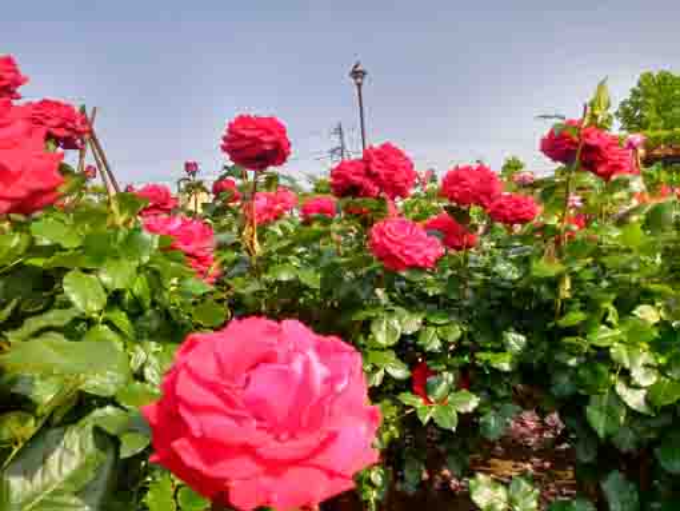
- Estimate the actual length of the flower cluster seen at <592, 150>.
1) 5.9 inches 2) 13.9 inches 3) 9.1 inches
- 1)
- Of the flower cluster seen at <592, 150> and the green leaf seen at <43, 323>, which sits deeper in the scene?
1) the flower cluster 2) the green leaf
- 1)
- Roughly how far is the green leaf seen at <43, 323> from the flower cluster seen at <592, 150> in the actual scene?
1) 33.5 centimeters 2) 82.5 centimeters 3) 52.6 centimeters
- 2)
